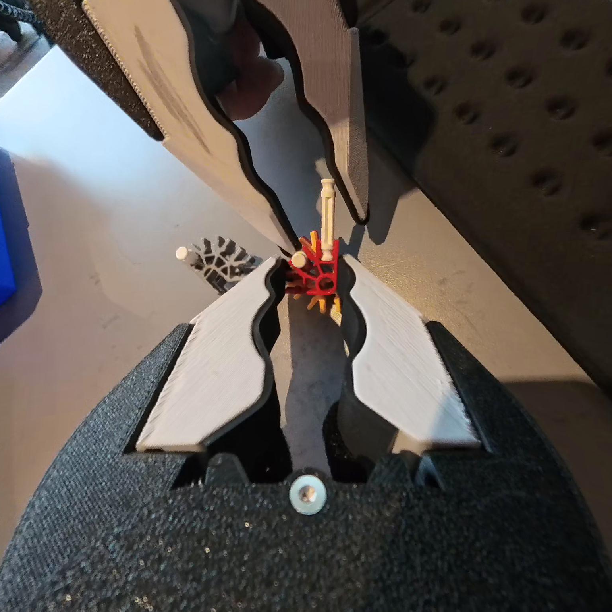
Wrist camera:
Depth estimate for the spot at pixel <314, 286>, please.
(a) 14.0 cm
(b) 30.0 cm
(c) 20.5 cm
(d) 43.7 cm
(a)
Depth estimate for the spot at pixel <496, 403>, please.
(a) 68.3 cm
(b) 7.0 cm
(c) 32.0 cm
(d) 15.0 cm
(b)
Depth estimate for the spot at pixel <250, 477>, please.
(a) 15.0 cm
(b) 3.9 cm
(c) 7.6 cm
(a)
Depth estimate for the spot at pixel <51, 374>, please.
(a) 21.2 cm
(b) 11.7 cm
(a)
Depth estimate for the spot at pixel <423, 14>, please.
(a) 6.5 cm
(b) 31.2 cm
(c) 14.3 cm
(c)
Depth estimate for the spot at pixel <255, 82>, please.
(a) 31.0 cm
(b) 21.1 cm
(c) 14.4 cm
(c)
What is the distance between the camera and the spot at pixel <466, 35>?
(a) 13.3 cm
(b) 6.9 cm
(a)
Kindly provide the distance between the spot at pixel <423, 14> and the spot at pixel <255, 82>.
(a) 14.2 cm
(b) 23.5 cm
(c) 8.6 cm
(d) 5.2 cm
(c)
